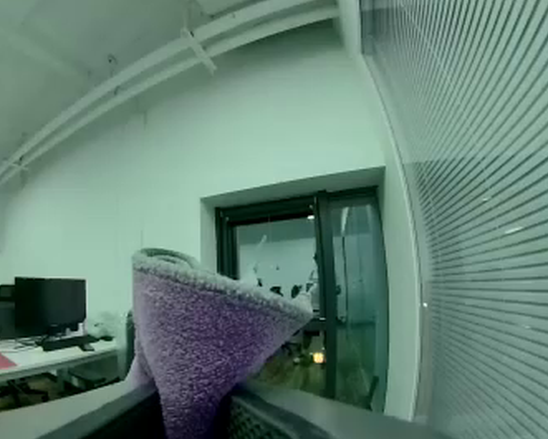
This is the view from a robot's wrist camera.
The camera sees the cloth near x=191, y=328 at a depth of 0.07 meters.
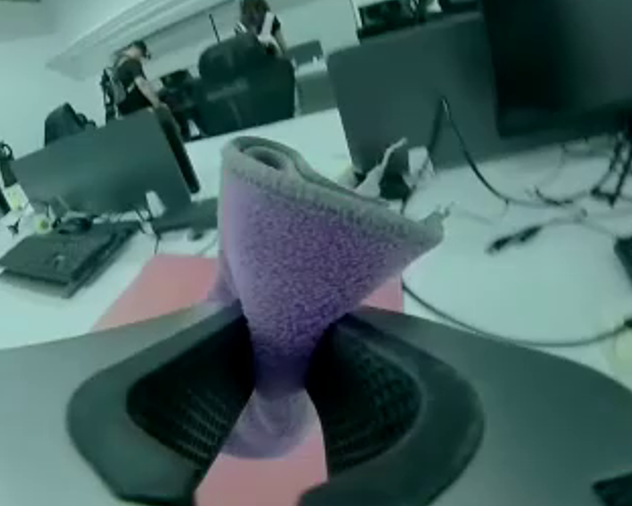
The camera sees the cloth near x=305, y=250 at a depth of 0.08 meters.
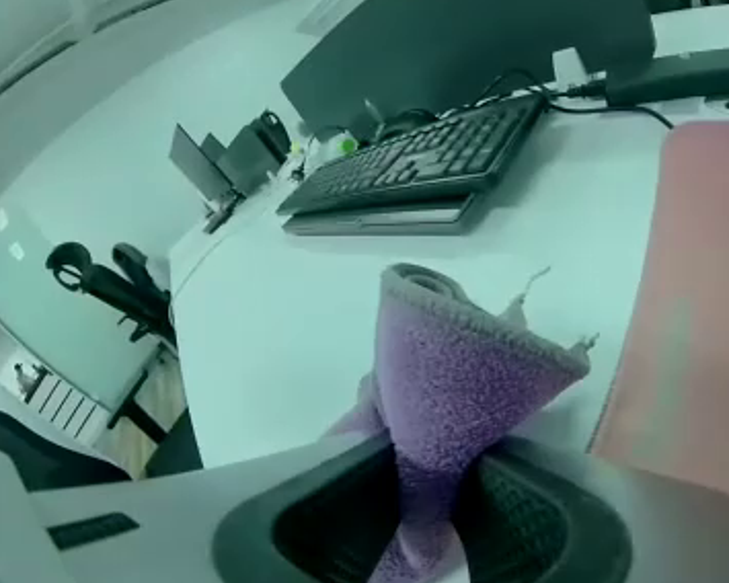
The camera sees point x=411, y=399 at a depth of 0.08 meters.
